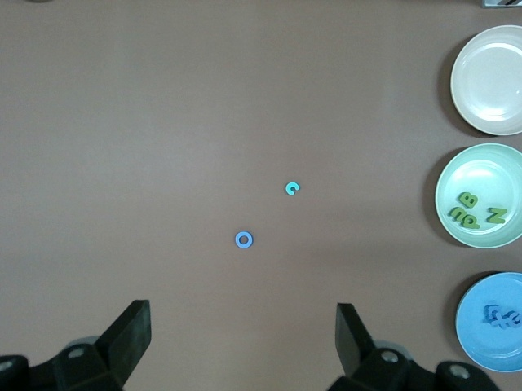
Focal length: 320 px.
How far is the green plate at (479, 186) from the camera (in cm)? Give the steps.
Actual span ≈ 19.3 cm
Edge pixels: (478, 145), (478, 247)
Apparent span = 247 - 145 = 102 px
Distance = focal length · actual span / apparent span = 320 · 19.3 / 102 = 60.5 cm
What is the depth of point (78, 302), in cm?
62.6
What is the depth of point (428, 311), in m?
0.63
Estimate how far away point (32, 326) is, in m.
0.63
